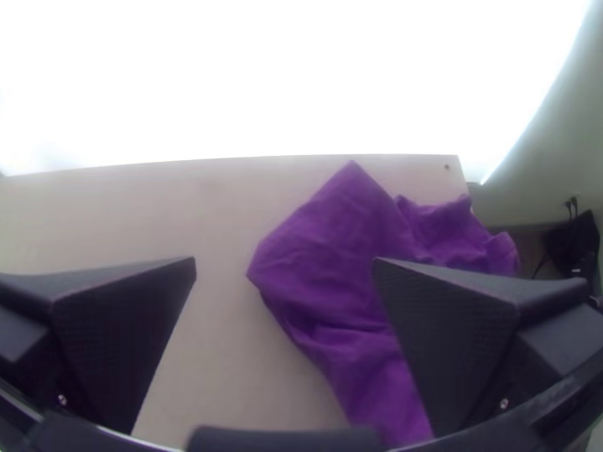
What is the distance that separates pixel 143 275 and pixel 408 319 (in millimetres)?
79

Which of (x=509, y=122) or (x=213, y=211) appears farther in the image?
(x=509, y=122)

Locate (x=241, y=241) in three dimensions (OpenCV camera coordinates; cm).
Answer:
(-6.4, 1.7, 30.1)

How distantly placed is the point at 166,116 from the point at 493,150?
2.547 feet

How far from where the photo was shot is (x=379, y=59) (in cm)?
40.5

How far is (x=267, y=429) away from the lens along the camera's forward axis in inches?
8.82

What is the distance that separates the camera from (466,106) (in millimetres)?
467

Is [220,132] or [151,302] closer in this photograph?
[151,302]

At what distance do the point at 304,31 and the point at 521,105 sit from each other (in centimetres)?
46.9

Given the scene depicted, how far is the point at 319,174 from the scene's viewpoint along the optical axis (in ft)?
1.06

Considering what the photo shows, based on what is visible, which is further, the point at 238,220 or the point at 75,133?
the point at 75,133

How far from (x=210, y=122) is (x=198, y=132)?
0.05m

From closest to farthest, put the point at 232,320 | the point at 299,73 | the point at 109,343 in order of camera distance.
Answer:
the point at 109,343 < the point at 232,320 < the point at 299,73

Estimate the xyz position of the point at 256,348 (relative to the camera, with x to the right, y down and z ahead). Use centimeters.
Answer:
(-4.2, 11.9, 25.8)

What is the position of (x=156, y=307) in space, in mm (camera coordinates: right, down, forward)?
(-43, 26, 77)

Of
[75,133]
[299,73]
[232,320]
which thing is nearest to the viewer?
[232,320]

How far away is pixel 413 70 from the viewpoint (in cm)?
41.5

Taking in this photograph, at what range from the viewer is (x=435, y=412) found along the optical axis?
0.220 ft

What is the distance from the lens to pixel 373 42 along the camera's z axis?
1.231ft

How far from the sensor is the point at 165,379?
24.8 centimetres

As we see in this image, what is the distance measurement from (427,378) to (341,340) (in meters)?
0.15

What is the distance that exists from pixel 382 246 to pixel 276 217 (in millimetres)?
119

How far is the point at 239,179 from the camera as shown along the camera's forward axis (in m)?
0.33
